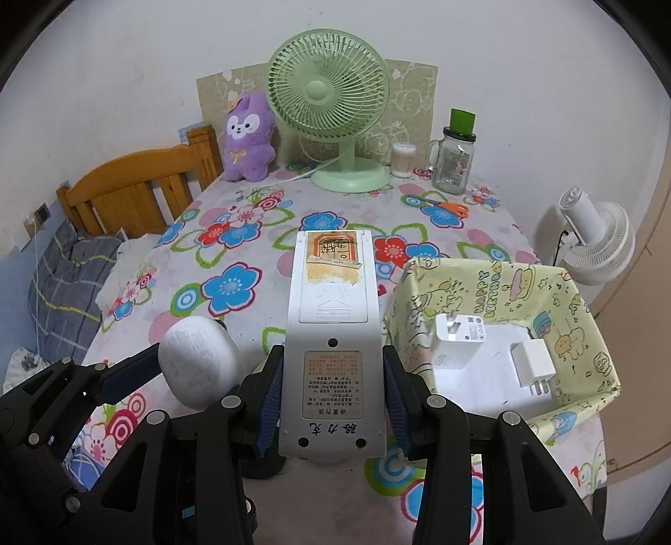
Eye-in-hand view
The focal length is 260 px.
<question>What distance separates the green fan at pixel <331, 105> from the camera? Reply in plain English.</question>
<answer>Relative to the camera, the green fan at pixel <331, 105> sits at a depth of 0.333 m.</answer>
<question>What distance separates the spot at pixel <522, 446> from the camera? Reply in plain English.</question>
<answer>Relative to the camera, the spot at pixel <522, 446> sits at a depth of 0.050 m.</answer>
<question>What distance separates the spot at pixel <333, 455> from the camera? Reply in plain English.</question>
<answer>Relative to the camera, the spot at pixel <333, 455> sits at a depth of 0.087 m.</answer>
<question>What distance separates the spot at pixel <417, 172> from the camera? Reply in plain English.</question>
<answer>Relative to the camera, the spot at pixel <417, 172> sits at a depth of 0.571 m.</answer>
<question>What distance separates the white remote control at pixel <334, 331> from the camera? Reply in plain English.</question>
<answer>Relative to the camera, the white remote control at pixel <334, 331> sits at a depth of 0.113 m.</answer>
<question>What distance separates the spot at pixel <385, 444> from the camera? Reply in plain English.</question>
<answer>Relative to the camera, the spot at pixel <385, 444> sits at a depth of 0.087 m.</answer>
